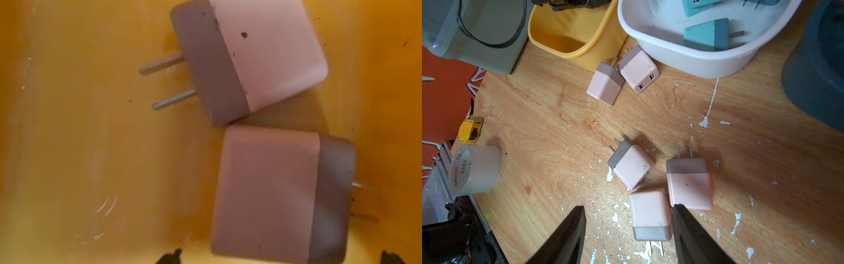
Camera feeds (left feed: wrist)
- Estimate depth: the spot at (x=193, y=191).
- The spot at (x=193, y=191) sits about 12.7 cm away.
- Let me know the depth of the spot at (x=407, y=227).
- 9.6 cm.
- For this image, determine the depth of the spot at (x=2, y=116).
- I'd estimate 12.5 cm.
- Camera distance of the spot at (x=374, y=78)?
- The depth is 11.4 cm.
- Tell me how far it is between the spot at (x=2, y=116) and the spot at (x=215, y=147).
- ~7.5 cm
- Kindly provide the distance between the spot at (x=374, y=78) and the spot at (x=193, y=191).
- Just about 8.5 cm.
- Looking at this photo, what's the depth of the spot at (x=24, y=220)?
- The depth is 13.1 cm.
- Could you estimate how far the spot at (x=215, y=147) is from the camera?
- Close to 12.5 cm.
